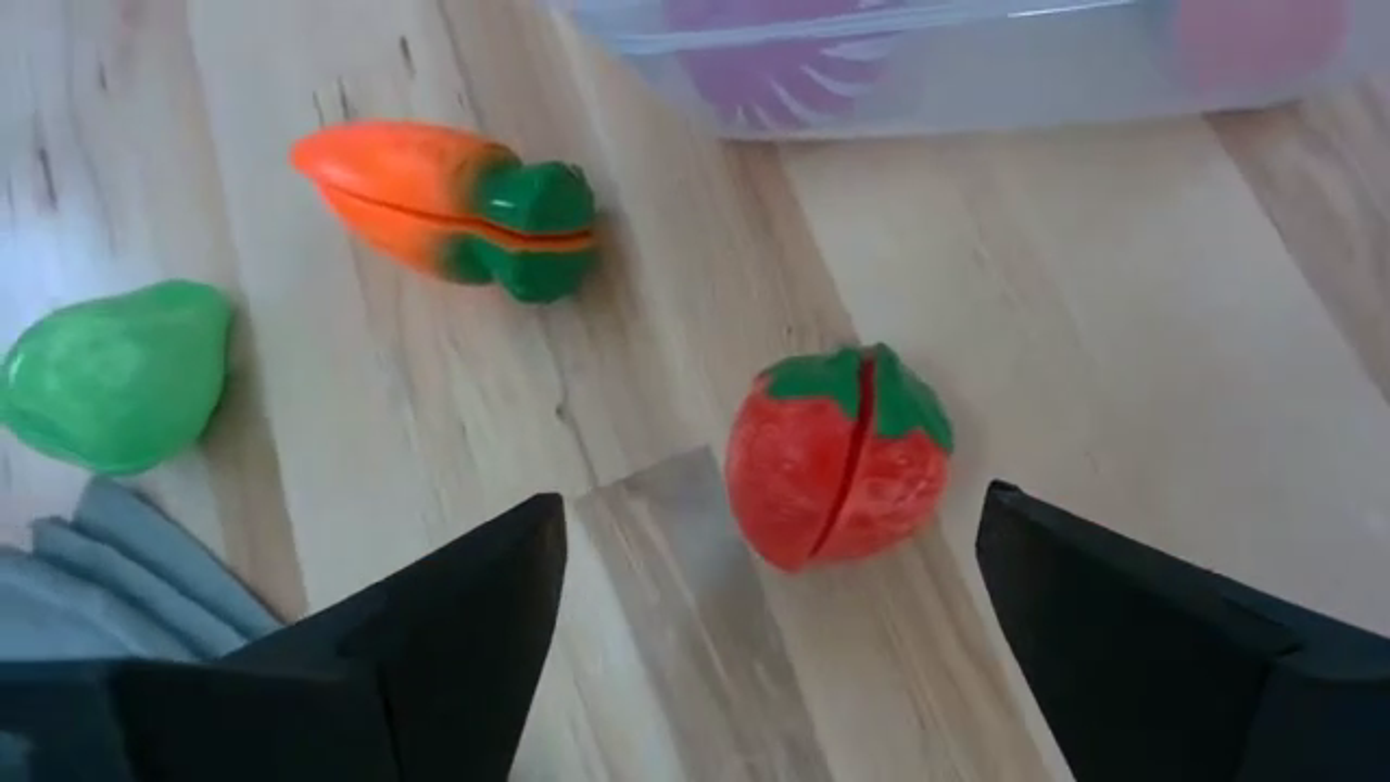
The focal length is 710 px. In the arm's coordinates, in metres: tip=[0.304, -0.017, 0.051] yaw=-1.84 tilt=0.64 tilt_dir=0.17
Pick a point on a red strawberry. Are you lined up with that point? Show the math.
Red strawberry: pixel (837, 459)
Where the gripper would land if lowered straight down: (798, 528)
Offset right in the picture ≈ 0.009 m
Offset up in the picture ≈ 0.012 m
Picture right, in the arm's axes = (cos(yaw), sin(yaw)) = (cos(-1.84), sin(-1.84)) = (-0.266, -0.964)
Picture up, in the arm's axes = (-sin(yaw), cos(yaw)) = (0.964, -0.266)
Move = offset right × picture right + offset up × picture up = 0.009 × (-0.266, -0.964) + 0.012 × (0.964, -0.266) = (0.009, -0.012) m
Target = tip + move = (0.304, -0.017) + (0.009, -0.012) = (0.313, -0.029) m
Distance to move = √(0.009² + (-0.012)²) = 0.015 m
Lined up (within 0.02 m)? 0.015 < 0.02, so yes
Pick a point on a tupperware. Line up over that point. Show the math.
Tupperware: pixel (958, 55)
Where the gripper would land if lowered straight down: (798, 528)
Offset right in the picture ≈ 0.036 m
Offset up in the picture ≈ 0.084 m
Picture right, in the arm's axes = (cos(yaw), sin(yaw)) = (cos(-1.84), sin(-1.84)) = (-0.266, -0.964)
Picture up, in the arm's axes = (-sin(yaw), cos(yaw)) = (0.964, -0.266)
Move = offset right × picture right + offset up × picture up = 0.036 × (-0.266, -0.964) + 0.084 × (0.964, -0.266) = (0.071, -0.057) m
Target = tip + move = (0.304, -0.017) + (0.071, -0.057) = (0.375, -0.074) m
Distance to move = √(0.071² + (-0.057)²) = 0.091 m
Lined up before the move (within 0.02 m)? 0.091 ≥ 0.02, so no
